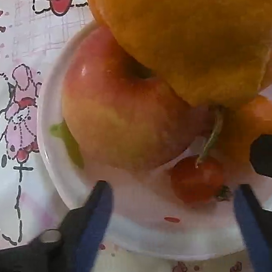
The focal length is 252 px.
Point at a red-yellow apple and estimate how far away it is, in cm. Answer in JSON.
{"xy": [117, 106], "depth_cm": 10.6}
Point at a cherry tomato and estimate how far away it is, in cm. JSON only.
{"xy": [195, 178], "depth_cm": 13.7}
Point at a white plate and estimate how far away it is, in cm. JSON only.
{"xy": [129, 229], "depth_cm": 12.8}
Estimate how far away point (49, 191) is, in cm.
14.2
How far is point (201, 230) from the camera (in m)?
0.137
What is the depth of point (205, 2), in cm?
6.5
